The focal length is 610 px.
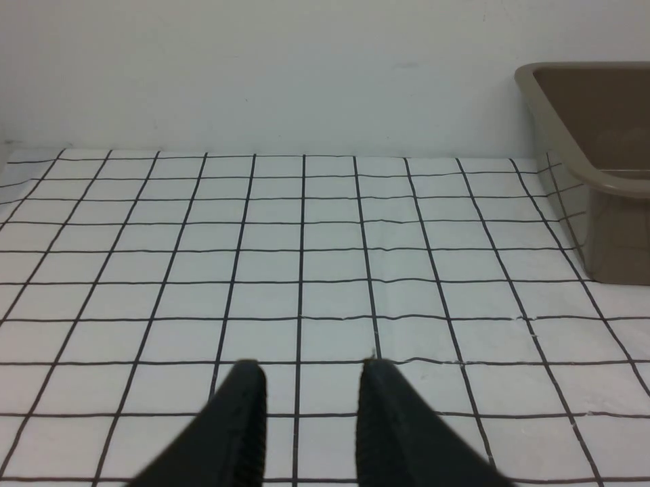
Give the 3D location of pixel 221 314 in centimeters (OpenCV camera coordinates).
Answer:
(-6.9, 4.7, 40.4)

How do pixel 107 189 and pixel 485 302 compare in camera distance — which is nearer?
pixel 485 302

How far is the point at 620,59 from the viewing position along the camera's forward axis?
1.777 ft

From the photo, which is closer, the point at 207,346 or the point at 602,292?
the point at 207,346

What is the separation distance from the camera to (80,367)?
36.0 centimetres

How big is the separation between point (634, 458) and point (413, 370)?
120 millimetres

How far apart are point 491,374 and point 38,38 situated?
1.549 ft

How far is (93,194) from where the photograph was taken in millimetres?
527

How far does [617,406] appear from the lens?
346 millimetres

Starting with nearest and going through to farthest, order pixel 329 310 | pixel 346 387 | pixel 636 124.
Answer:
pixel 346 387, pixel 329 310, pixel 636 124

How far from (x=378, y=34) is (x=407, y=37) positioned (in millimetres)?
25

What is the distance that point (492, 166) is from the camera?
589mm

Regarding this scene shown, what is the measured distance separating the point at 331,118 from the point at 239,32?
0.11m

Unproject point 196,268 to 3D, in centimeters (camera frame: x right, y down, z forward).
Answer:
(-9.4, 1.9, 44.3)

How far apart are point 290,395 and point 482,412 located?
10.7 centimetres

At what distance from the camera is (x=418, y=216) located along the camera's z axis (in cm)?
51.1

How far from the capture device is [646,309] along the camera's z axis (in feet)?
1.37

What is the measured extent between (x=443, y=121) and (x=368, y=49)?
9.9cm

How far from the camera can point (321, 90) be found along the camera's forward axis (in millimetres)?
562

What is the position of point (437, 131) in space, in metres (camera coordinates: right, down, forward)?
(0.105, -0.106, 0.583)

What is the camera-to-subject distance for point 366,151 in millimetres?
597

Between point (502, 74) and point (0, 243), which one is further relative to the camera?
point (502, 74)

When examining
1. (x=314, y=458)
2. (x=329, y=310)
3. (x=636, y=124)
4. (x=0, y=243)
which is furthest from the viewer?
(x=636, y=124)
